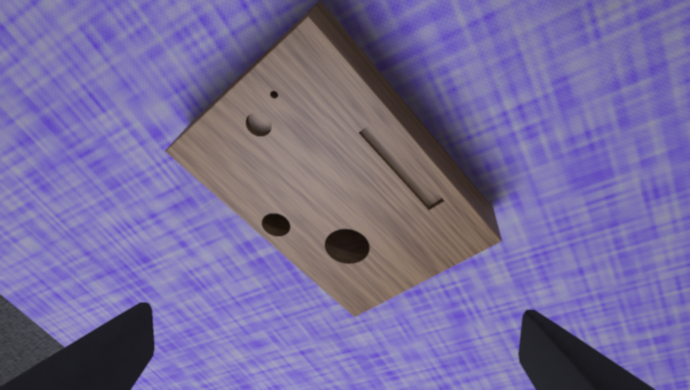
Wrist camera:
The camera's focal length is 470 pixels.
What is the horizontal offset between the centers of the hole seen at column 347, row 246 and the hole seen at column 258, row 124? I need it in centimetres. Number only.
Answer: 9
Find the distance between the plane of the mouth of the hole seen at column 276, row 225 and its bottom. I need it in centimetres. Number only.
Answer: 2
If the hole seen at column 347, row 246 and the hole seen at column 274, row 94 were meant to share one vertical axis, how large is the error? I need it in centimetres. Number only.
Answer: 10
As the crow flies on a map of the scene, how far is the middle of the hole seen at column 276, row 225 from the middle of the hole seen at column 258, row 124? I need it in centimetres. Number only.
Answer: 7
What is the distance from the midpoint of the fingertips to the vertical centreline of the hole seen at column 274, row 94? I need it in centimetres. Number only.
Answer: 5
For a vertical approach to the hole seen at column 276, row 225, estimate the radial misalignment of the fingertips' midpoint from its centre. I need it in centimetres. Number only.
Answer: 8
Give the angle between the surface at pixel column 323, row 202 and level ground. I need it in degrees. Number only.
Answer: 0
